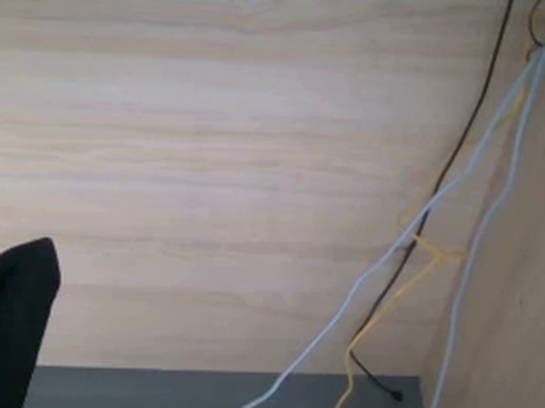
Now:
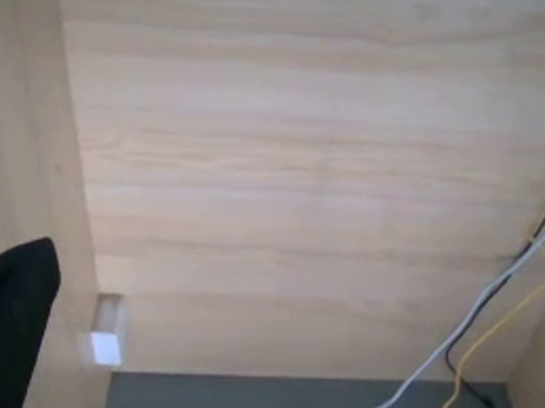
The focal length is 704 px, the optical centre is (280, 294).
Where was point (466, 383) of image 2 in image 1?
[370, 376]
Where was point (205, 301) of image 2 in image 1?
[100, 293]
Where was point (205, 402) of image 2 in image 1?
[109, 394]
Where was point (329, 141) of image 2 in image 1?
[198, 131]
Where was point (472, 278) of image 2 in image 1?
[366, 270]
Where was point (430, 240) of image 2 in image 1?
[317, 231]
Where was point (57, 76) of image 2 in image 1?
out of view
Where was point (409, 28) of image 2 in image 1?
[258, 16]
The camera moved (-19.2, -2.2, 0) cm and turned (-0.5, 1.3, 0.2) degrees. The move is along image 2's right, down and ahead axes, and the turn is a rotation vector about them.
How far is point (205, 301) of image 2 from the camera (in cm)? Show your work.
Match in image 1: (100, 293)
Lens distortion: small
With the camera's turn undone = (100, 293) rotated by (0.5, -1.3, -0.2) degrees = (83, 287)
Shift in x = 83 - 205 = -122 px
Pixels from centre = 83 - 280 = -197 px
Depth = (focal length × move right - pixels from centre × move ahead) / shift = (704 × (-19.2) - (-197) × 0) / (-122) = (-13516.8 - 0) / (-122) = -13516.8 / (-122) = 110.8 cm
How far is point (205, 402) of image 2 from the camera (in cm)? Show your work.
Match in image 1: (109, 394)
Lens distortion: small
With the camera's turn undone = (109, 394) rotated by (0.5, -1.3, -0.2) degrees = (93, 389)
Shift in x = 93 - 205 = -112 px
Pixels from centre = 93 - 280 = -187 px
Depth = (focal length × move right - pixels from centre × move ahead) / shift = (704 × (-19.2) - (-187) × 0) / (-112) = (-13516.8 - 0) / (-112) = -13516.8 / (-112) = 120.7 cm
